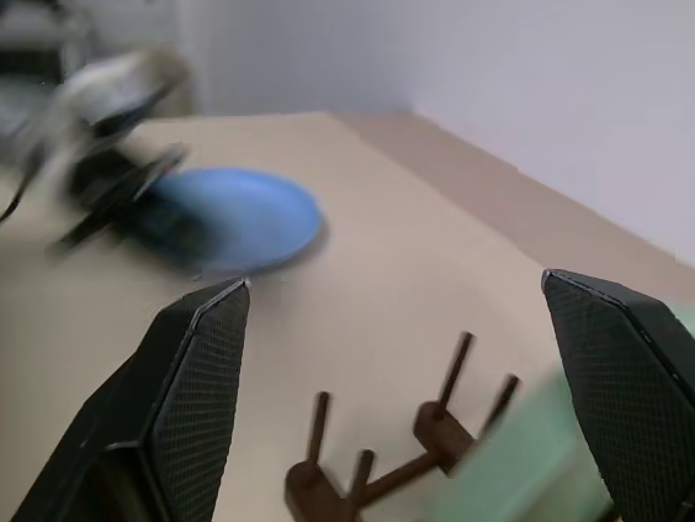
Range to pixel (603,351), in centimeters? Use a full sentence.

The camera sees pixel (603,351) at a depth of 7.9 centimeters.

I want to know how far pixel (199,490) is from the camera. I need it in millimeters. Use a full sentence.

Pixel (199,490) appears at a camera distance of 71 millimeters.

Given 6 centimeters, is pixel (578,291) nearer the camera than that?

nope

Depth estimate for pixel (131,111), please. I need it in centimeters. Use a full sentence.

Pixel (131,111) sits 32.2 centimeters from the camera.

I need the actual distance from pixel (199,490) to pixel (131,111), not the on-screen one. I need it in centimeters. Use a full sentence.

From pixel (199,490) to pixel (131,111) it is 30.9 centimeters.

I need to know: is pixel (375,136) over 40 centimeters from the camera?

yep

